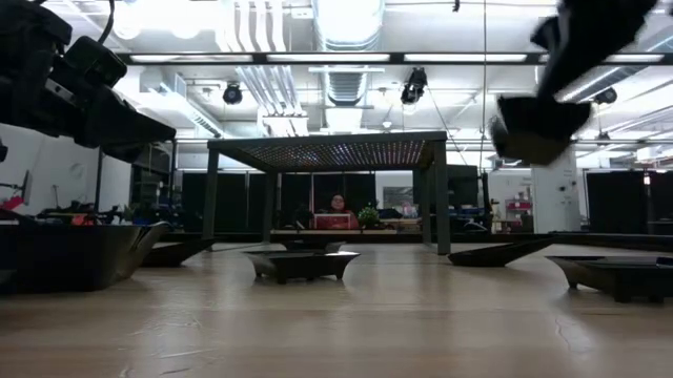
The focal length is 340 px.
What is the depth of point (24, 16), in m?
0.37
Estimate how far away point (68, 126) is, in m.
0.36
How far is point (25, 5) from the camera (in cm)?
37.0
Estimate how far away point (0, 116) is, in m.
0.37
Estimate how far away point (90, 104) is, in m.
0.35
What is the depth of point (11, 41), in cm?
36.4
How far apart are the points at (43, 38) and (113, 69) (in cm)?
7.3
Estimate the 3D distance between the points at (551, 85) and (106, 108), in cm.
44.7
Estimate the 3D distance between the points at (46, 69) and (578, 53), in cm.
46.7
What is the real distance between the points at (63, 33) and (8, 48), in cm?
5.8
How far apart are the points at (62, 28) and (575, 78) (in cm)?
54.8
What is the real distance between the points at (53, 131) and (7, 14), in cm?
13.3
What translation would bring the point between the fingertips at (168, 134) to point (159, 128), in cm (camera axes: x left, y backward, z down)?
0.8, 0.6, -0.6
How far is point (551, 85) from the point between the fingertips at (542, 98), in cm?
1.4
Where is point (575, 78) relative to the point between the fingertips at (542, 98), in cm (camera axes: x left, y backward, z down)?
-1.9, 1.9, -1.3
